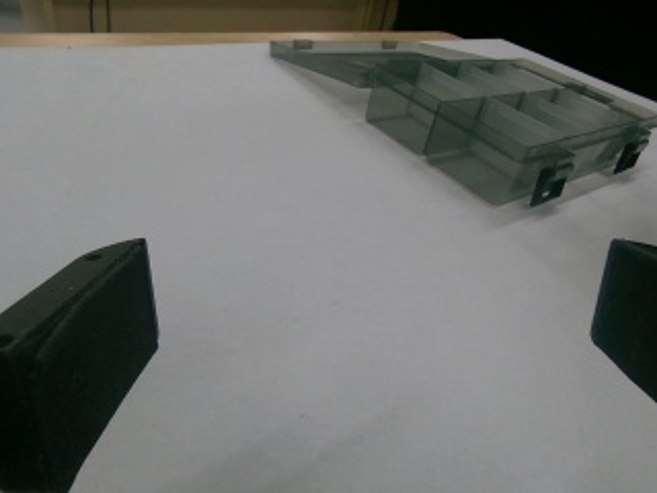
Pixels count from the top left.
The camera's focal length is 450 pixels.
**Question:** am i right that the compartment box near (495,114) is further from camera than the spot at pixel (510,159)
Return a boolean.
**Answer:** True

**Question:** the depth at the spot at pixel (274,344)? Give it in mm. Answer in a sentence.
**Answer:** The distance between the lens and the spot at pixel (274,344) is 163 mm.

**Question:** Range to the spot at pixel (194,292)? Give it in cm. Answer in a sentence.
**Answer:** Relative to the camera, the spot at pixel (194,292) sits at a depth of 18 cm.

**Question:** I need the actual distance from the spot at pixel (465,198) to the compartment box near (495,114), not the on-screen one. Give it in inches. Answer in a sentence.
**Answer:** A string stretched from the spot at pixel (465,198) to the compartment box near (495,114) would measure 3 in.

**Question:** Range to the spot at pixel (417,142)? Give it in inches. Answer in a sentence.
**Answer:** Relative to the camera, the spot at pixel (417,142) sits at a depth of 12 in.

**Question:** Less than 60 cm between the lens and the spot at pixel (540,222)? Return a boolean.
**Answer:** True

